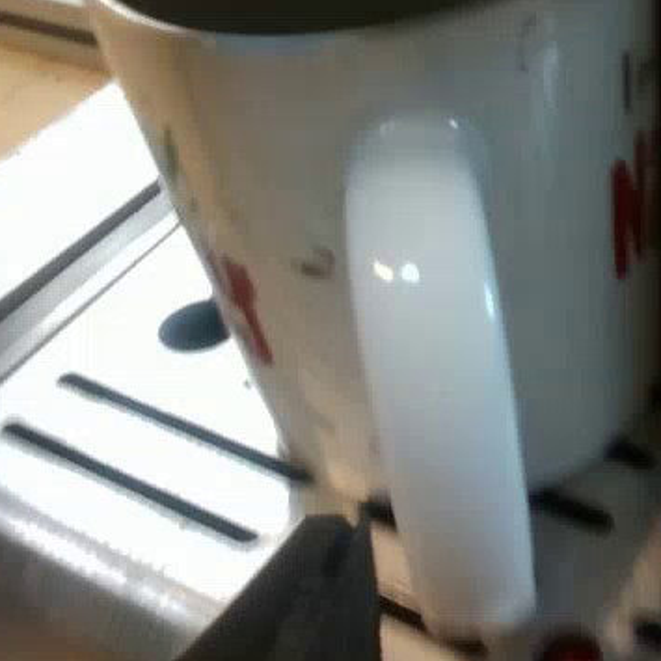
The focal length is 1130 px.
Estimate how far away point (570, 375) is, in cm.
19.3
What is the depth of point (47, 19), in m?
0.459
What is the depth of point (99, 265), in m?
0.277
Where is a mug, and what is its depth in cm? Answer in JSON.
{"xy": [386, 71], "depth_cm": 14.3}
